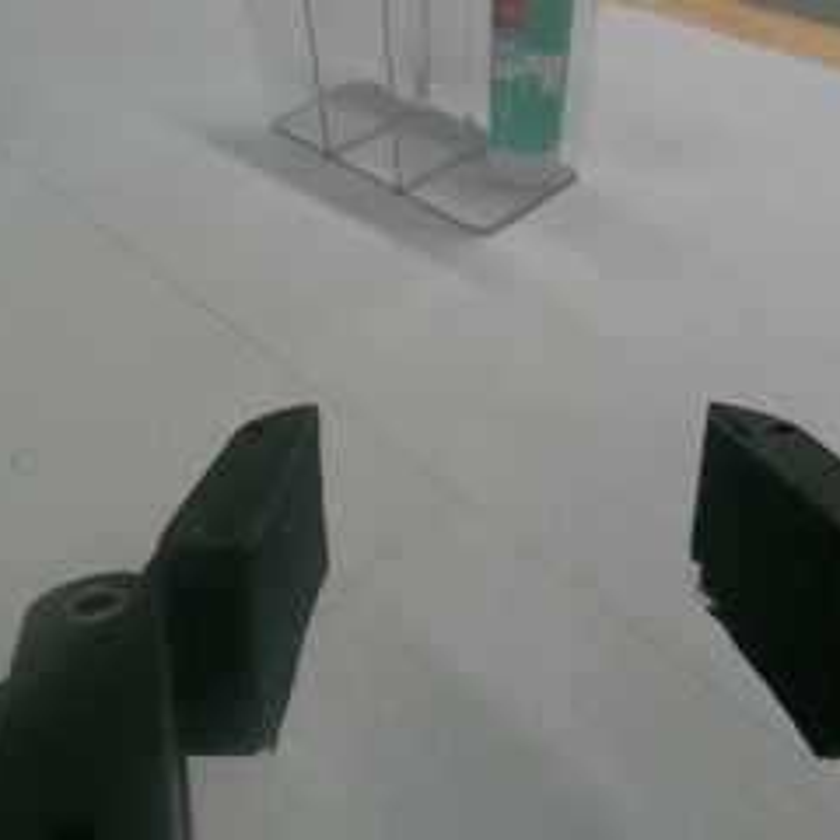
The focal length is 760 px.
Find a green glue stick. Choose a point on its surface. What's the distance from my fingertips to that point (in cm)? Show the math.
Where the fingertips would meet: pixel (502, 478), depth ≈ 11.2 cm
Green glue stick: pixel (519, 61), depth ≈ 24.9 cm
Ahead = object depth - fingertip depth = 24.9 - 11.2 = 13.7 cm
Right of the fingertips ≈ 1.7 cm
Down from the fingertips ≈ -12.7 cm
Total distance = √(ahead² + right² + down²) = √(13.7² + 1.7² + (-12.7)²) = 18.8 cm
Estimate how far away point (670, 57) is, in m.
0.363
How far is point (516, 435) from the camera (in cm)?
20.6
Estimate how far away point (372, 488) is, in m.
0.196
